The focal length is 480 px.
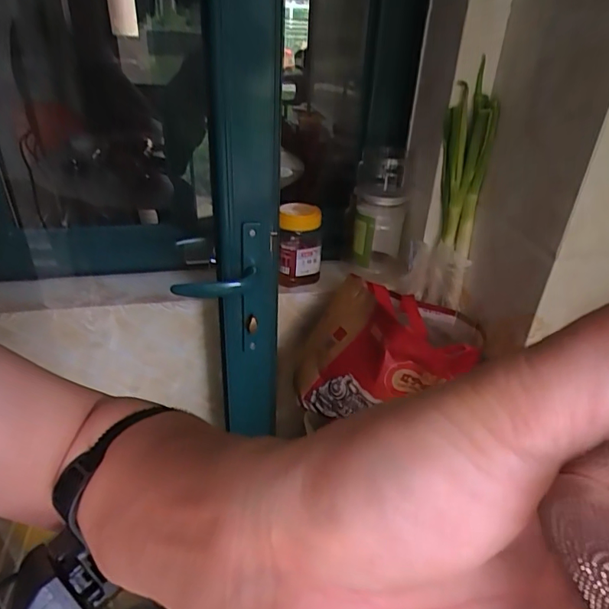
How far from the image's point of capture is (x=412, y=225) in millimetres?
936

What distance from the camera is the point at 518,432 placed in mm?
91

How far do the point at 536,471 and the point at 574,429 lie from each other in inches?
0.43

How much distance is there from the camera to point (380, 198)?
35.20 inches

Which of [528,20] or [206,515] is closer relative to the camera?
[206,515]

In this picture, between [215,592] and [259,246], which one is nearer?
[215,592]

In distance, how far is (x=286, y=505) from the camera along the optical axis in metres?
0.111

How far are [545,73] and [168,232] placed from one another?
0.709 meters

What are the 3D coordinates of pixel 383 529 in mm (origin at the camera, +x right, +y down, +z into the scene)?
(16, 46, 98)

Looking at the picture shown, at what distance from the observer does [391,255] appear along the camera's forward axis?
1019 mm

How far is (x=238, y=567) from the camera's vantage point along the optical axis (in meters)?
0.118

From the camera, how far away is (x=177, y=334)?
3.071 feet

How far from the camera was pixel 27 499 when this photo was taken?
10.68 inches

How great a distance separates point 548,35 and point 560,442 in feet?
2.210

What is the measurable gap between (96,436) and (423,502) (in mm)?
236

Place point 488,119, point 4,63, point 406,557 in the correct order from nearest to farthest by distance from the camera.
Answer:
point 406,557
point 488,119
point 4,63

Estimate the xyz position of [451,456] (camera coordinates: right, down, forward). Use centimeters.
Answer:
(2.9, 3.0, 9.4)

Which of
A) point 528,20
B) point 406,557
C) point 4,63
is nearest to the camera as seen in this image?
point 406,557

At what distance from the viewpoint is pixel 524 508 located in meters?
0.094

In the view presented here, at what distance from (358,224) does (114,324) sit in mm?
514

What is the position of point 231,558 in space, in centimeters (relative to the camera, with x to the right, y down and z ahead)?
(-1.9, 6.4, 12.1)

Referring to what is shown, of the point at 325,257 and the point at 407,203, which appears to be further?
the point at 325,257
